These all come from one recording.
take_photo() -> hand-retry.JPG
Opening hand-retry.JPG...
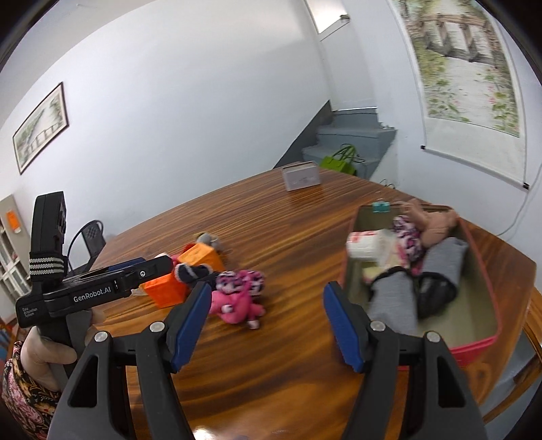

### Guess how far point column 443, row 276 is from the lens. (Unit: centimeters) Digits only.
16.5

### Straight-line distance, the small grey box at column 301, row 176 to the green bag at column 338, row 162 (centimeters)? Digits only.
85.8

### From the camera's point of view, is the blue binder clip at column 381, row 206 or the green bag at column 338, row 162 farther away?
green bag

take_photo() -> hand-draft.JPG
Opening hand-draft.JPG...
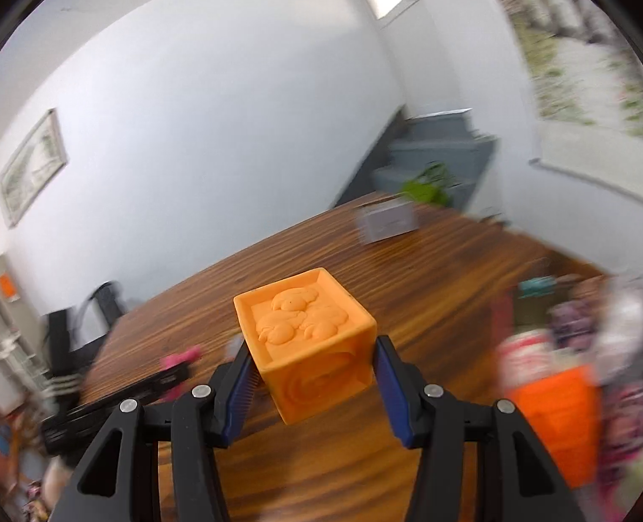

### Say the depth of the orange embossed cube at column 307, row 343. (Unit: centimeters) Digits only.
10.5

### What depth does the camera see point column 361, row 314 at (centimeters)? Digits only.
11.3

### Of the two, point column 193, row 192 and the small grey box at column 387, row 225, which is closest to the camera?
small grey box at column 387, row 225

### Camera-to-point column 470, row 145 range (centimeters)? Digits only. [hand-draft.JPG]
111.6

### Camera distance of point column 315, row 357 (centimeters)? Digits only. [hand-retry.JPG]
19.1

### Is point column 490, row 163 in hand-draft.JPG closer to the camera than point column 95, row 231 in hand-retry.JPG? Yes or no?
Yes.

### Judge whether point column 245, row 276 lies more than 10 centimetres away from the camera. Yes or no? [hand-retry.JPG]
Yes.

